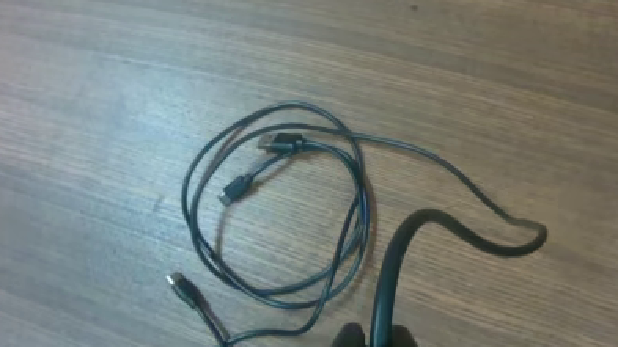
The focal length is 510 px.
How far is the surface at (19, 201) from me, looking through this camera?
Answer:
39.8 cm
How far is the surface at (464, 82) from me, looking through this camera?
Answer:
32.9 cm
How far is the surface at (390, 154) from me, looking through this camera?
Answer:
33.0 cm
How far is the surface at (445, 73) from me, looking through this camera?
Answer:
33.4 cm
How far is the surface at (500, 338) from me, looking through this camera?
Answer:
28.1 cm
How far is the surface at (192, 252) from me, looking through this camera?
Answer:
34.9 cm
